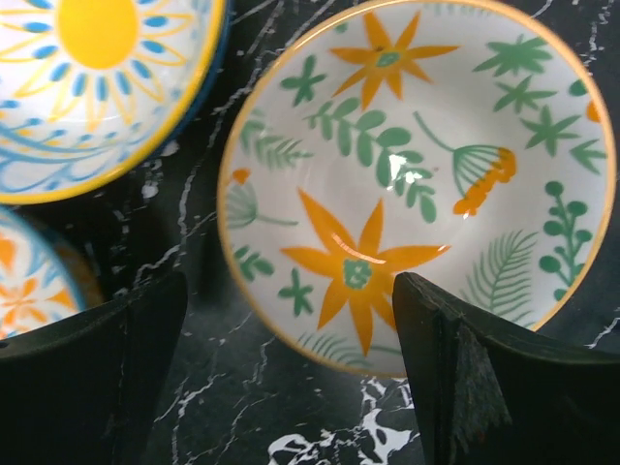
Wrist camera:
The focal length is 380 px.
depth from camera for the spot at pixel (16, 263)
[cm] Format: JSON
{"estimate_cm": 17.0}

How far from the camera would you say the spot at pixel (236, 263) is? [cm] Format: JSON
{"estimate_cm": 12.3}

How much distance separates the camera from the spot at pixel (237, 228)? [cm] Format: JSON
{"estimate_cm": 12.4}

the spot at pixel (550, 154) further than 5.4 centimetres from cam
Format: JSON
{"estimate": true}

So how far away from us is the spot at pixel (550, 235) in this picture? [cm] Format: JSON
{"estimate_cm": 12.9}

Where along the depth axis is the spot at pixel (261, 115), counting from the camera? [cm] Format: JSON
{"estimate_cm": 11.9}

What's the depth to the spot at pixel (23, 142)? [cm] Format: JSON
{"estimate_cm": 12.6}

